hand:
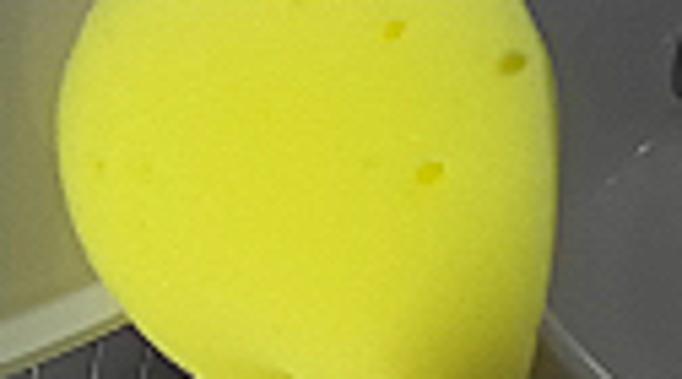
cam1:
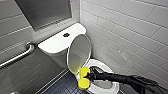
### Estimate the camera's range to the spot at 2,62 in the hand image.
14.3 cm

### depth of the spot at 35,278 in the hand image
16.9 cm

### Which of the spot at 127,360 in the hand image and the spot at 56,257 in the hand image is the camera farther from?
The spot at 127,360 in the hand image

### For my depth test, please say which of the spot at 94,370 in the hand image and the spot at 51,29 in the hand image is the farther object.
The spot at 94,370 in the hand image

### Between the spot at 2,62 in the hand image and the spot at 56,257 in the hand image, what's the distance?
7.3 cm

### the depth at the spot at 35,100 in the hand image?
15.3 cm

